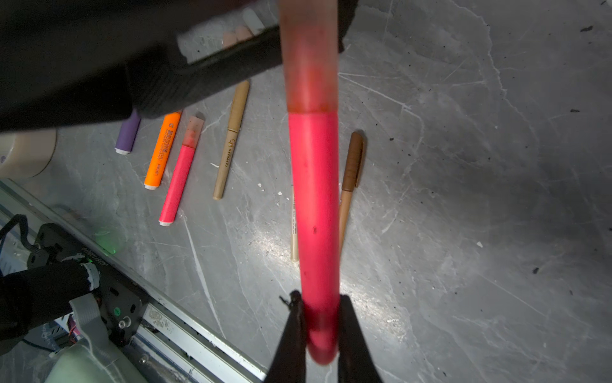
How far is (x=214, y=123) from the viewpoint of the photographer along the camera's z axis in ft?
0.879

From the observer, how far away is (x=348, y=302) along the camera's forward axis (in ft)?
0.275

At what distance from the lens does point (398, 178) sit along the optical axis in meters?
0.226

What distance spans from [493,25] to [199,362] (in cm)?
48.3

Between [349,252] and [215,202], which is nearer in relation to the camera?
[349,252]

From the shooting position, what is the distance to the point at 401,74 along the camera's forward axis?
0.747 ft

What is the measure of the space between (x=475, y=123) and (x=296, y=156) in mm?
223

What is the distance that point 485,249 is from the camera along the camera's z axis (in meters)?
0.210

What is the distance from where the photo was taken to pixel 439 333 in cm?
21.7

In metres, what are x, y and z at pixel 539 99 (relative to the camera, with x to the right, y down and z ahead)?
(0.209, -0.076, 0.204)

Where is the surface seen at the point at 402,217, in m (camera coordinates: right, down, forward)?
(0.086, 0.032, 0.225)

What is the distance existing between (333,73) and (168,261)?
1.049 feet

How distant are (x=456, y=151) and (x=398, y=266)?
0.404 ft

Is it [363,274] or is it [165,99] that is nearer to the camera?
[165,99]

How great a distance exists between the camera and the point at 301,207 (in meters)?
0.070

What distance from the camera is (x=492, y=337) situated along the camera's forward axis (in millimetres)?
208

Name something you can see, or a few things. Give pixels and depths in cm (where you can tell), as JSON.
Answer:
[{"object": "tape roll", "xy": [26, 155]}, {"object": "red-pink pen", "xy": [315, 199], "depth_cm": 6.8}]
